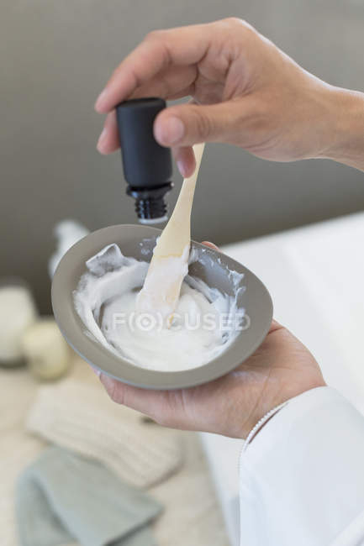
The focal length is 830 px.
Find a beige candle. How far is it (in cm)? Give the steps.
Position in the image: (45, 349)
Edge pixels: (38, 320), (54, 379)
Size in pixels = √((54 − 38)² + (379 − 320)²) = 61 px
Real size ≈ 6.3 cm
Depth = focal length × real size ÷ size in pixels = 830 × 6.3 ÷ 61 = 85.7 cm
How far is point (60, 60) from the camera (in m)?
0.80
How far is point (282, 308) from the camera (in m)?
0.76
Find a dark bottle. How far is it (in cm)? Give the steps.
Position in the image: (145, 158)
Edge pixels: (136, 99), (153, 222)
Size in pixels = √((153 − 136)² + (222 − 99)²) = 124 px
Real size ≈ 6.8 cm
Depth = focal length × real size ÷ size in pixels = 830 × 6.8 ÷ 124 = 45.5 cm
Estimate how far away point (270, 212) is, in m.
0.98
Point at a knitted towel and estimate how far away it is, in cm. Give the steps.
Position in the image: (105, 432)
Edge pixels: (36, 398), (177, 467)
Size in pixels = √((177 − 36)² + (467 − 398)²) = 157 px
Real size ≈ 14.9 cm
Depth = focal length × real size ÷ size in pixels = 830 × 14.9 ÷ 157 = 78.8 cm
